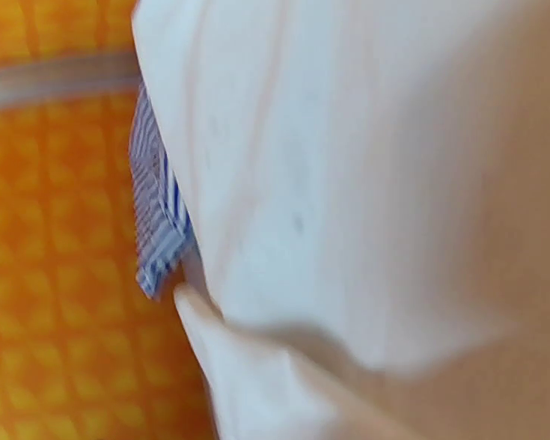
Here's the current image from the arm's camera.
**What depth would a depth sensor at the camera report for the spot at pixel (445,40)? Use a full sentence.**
The camera's distance to the spot at pixel (445,40) comes out to 100mm.

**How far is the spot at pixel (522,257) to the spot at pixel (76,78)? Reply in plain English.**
Straight-line distance, the spot at pixel (522,257) to the spot at pixel (76,78): 530mm.

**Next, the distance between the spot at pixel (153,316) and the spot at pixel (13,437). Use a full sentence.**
The Euclidean distance from the spot at pixel (153,316) to the spot at pixel (13,437) measures 197mm.

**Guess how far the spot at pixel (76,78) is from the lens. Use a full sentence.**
Looking through the camera, the spot at pixel (76,78) is about 513mm away.

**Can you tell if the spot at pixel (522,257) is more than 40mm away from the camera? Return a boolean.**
true

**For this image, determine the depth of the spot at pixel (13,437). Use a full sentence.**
The camera's distance to the spot at pixel (13,437) comes out to 418mm.

